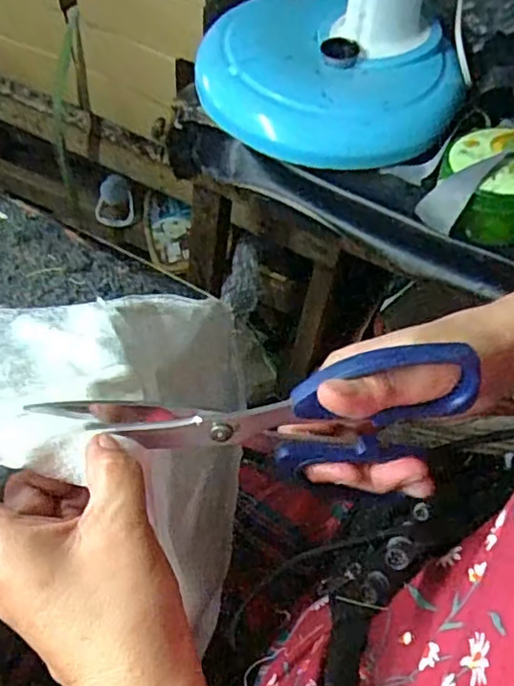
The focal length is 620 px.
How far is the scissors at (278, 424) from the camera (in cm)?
27.2
